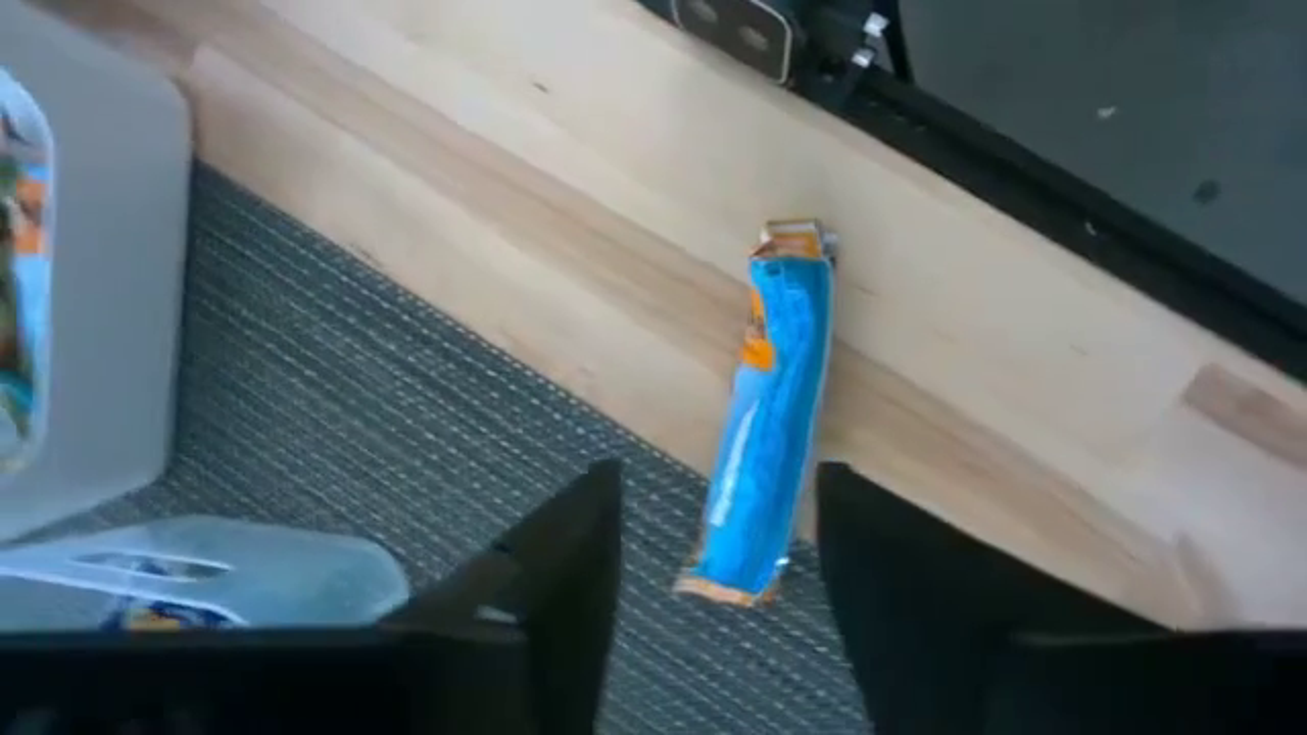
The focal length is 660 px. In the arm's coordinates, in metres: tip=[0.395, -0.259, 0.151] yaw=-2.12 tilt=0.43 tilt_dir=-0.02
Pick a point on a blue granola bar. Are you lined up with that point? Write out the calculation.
Blue granola bar: pixel (772, 417)
Spot straight below the gripper: (765, 440)
Error right in the image ≈ 0.003 m
Error up in the image ≈ 0.007 m
Image right, in the arm's axes = (cos(yaw), sin(yaw)) = (cos(-2.12), sin(-2.12)) = (-0.522, -0.853)
Image up, in the arm's axes = (-sin(yaw), cos(yaw)) = (0.853, -0.522)
Move = error right × image right + error up × image up = 0.003 × (-0.522, -0.853) + 0.007 × (0.853, -0.522) = (0.004, -0.006) m
Target = tip + move = (0.395, -0.259) + (0.004, -0.006) = (0.399, -0.265) m
Distance to move = √(0.004² + (-0.006)²) = 0.007 m
Lined up (within 0.02 m)? 0.007 < 0.02, so yes
